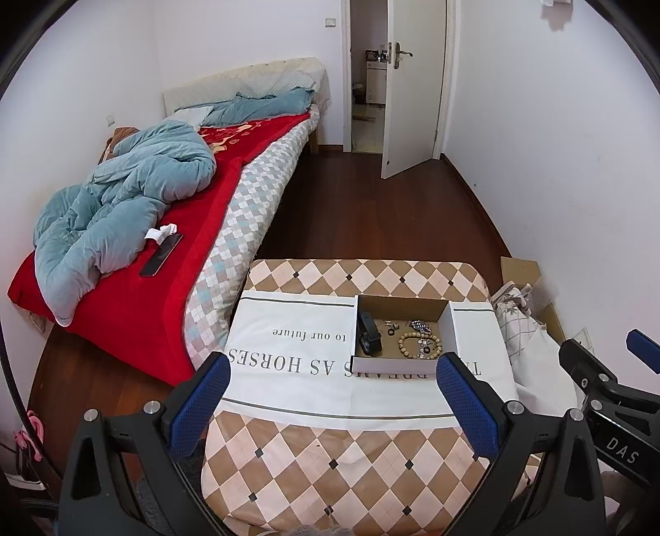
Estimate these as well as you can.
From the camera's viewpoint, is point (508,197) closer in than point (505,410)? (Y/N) N.
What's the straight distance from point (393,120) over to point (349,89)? 0.65 m.
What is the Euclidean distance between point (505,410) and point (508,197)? 1.51 m.
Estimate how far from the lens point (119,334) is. 0.50 m.
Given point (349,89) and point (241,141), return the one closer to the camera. Point (241,141).
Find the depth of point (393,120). 1.46 m.
